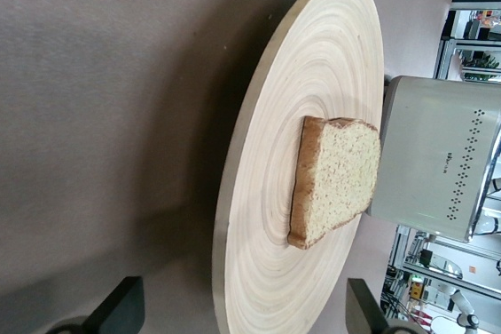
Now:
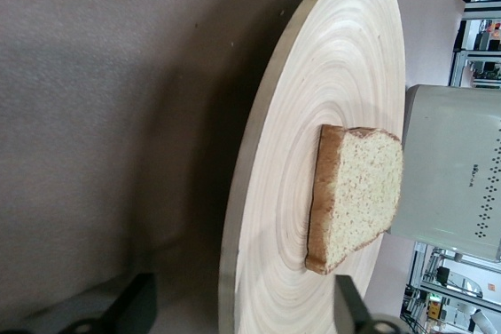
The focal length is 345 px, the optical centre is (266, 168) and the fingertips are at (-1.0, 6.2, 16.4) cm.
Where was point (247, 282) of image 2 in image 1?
[235, 250]
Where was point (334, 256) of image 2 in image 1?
[314, 233]
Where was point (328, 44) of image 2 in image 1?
[310, 46]
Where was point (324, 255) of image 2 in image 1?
[305, 232]
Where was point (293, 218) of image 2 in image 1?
[277, 199]
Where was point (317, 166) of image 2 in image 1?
[299, 153]
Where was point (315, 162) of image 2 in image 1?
[297, 149]
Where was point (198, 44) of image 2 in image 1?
[196, 49]
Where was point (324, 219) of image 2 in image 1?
[305, 200]
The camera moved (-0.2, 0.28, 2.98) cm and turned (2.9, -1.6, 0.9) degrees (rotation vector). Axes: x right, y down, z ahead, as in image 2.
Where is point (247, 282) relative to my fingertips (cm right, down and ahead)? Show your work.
Match in image 1: (235, 250)
Lens distortion: small, but there's too little parallax to triangulate reliably
Depth by eye ≈ 17.2 cm
Right of the camera = (x - centre x) * depth / focal length = (247 - 266) * 17.2 / 345 = -0.9 cm
Down from the camera = (y - centre y) * depth / focal length = (282 - 168) * 17.2 / 345 = 5.7 cm
From the fingertips = (right, down, depth) - fingertips = (-0.9, 5.7, 17.2) - (-1.0, 6.2, 16.4) = (0.1, -0.5, 0.8) cm
If I closed now, would that point be between the fingertips? maybe
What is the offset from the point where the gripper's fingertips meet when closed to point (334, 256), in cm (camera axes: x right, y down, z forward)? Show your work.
Match in image 1: (314, 233)
Lens distortion: small
Corrected for the turn = (314, 233) rotated by (-2.9, 1.6, -0.9) degrees = (326, 251)
Shift in x = 326 - 334 = -8 px, too small to triangulate
Depth by eye ≈ 26.3 cm
Right of the camera = (x - centre x) * depth / focal length = (334 - 266) * 26.3 / 345 = 5.2 cm
Down from the camera = (y - centre y) * depth / focal length = (256 - 168) * 26.3 / 345 = 6.7 cm
From the fingertips = (right, down, depth) - fingertips = (5.2, 6.7, 26.3) - (-1.0, 6.2, 16.4) = (6.2, 0.5, 9.9) cm
If I closed now, would that point be between the fingertips? no
